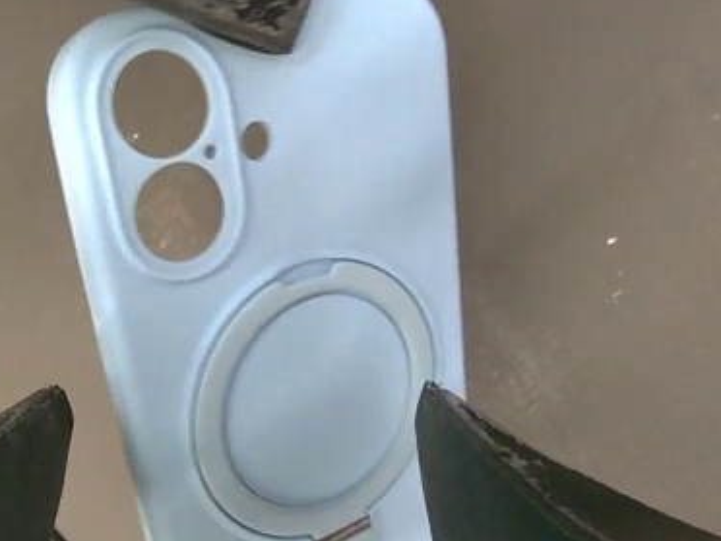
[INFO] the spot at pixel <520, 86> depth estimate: 8.8 inches
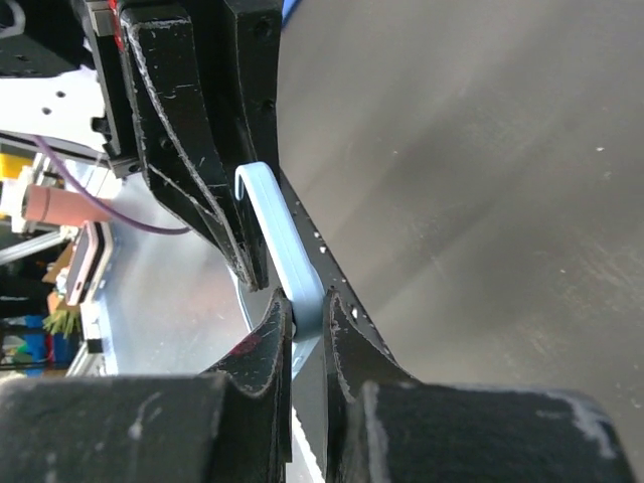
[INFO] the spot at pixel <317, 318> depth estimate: 4.4 inches
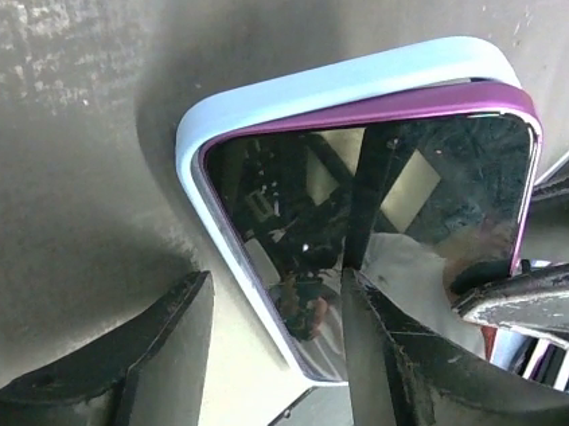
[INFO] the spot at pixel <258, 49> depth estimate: 5.1 inches
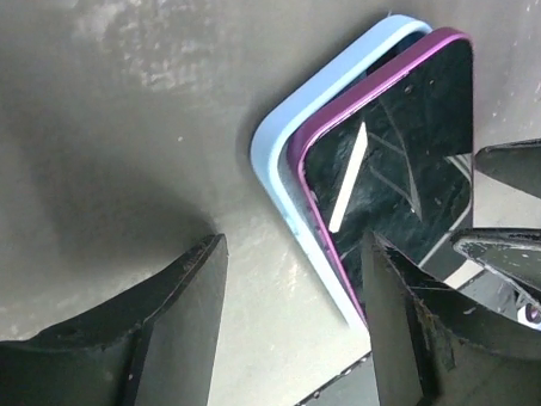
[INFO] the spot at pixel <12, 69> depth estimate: 3.7 inches
